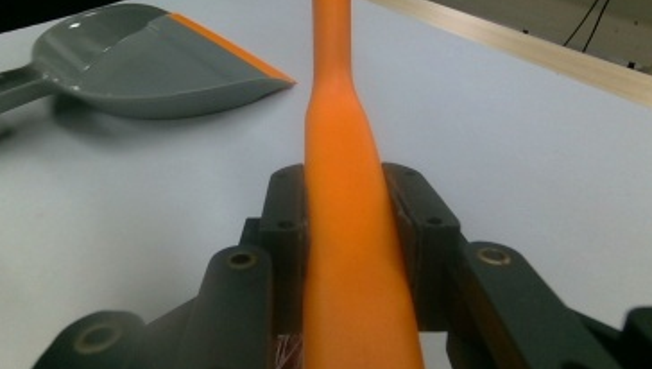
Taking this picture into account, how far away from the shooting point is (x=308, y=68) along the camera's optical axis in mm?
323

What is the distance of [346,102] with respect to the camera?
0.111 m

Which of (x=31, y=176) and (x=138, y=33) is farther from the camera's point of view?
(x=138, y=33)

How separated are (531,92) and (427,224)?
0.918 ft

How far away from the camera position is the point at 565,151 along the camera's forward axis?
0.855 feet

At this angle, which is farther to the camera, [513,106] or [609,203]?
[513,106]

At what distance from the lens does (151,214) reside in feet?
0.695

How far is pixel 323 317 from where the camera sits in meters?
0.073

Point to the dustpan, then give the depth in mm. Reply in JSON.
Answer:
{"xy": [135, 61], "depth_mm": 316}

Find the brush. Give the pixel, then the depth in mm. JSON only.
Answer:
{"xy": [344, 181], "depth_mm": 92}

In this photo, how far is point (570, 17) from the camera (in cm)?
117.8

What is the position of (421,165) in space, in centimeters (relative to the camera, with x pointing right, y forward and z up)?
(6.0, 24.7, 1.2)

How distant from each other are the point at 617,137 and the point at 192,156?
0.286m

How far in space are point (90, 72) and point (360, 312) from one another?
31.6cm

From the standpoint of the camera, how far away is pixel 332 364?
0.222ft

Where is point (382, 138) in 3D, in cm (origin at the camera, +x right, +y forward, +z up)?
(3.8, 26.3, 3.1)

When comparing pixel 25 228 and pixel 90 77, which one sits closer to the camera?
pixel 25 228

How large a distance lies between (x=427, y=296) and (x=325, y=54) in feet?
0.257

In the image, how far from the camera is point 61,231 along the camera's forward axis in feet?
0.661
